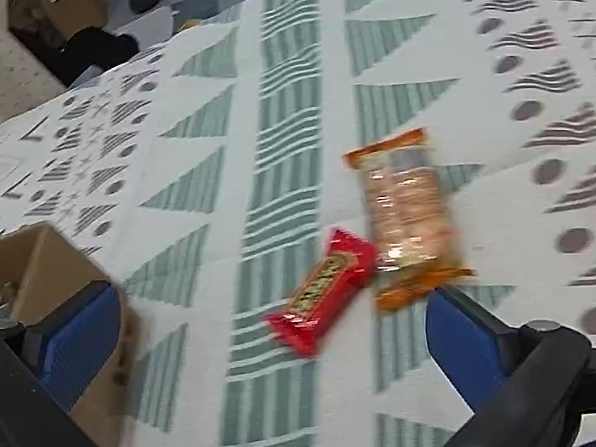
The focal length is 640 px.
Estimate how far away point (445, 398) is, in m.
0.25
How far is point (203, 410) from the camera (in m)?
0.31
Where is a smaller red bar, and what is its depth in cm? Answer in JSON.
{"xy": [323, 290], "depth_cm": 31.4}
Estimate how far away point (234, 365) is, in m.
0.33
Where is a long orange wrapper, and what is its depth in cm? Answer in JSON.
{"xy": [403, 214], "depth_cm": 31.5}
